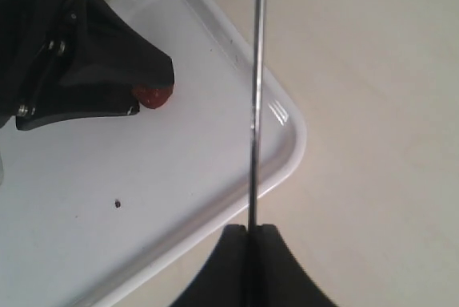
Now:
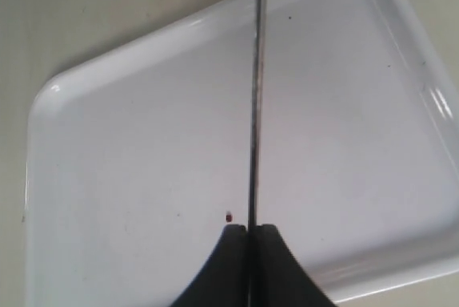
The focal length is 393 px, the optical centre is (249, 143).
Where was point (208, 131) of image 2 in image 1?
[86, 141]
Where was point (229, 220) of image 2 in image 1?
[117, 206]
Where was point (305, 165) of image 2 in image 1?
[167, 143]
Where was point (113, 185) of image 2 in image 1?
[16, 211]
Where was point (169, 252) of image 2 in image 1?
[76, 248]
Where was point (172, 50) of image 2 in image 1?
hidden
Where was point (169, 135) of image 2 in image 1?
[53, 154]
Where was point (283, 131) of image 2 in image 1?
[145, 122]
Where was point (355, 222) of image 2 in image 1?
[211, 172]
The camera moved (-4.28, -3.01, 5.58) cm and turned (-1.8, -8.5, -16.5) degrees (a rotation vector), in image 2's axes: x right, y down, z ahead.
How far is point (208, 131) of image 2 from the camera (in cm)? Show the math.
In image 1: (86, 141)
Lens distortion: small
With the camera's turn undone = (86, 141) rotated by (1.8, 8.5, 16.5) degrees = (158, 93)
Shift in x = 158 − 208 = -50 px
Pixels from centre = 158 − 249 = -91 px
Depth = (focal length × move right − pixels from centre × move ahead) / shift = (393 × (-4.28) − (-91) × 5.58) / (-50) = (-1682.04 − (-507.78)) / (-50) = -1174.26 / (-50) = 23.5 cm
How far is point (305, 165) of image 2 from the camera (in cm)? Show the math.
In image 1: (167, 143)
Lens distortion: small
With the camera's turn undone = (167, 143) rotated by (1.8, 8.5, 16.5) degrees = (231, 116)
Shift in x = 231 − 305 = -74 px
Pixels from centre = 231 − 249 = -18 px
Depth = (focal length × move right − pixels from centre × move ahead) / shift = (393 × (-4.28) − (-18) × 5.58) / (-74) = (-1682.04 − (-100.44)) / (-74) = -1581.6 / (-74) = 21.4 cm
